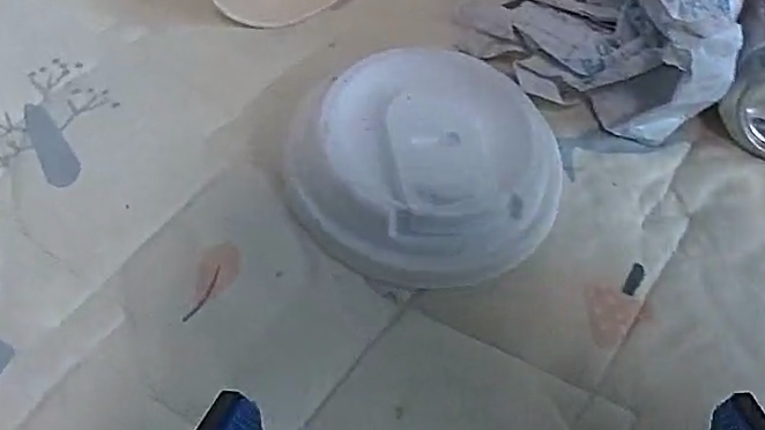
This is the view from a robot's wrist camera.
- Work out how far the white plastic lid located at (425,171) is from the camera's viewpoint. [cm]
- Approximately 21.8 cm
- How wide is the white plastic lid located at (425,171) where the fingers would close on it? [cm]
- Approximately 9.1 cm
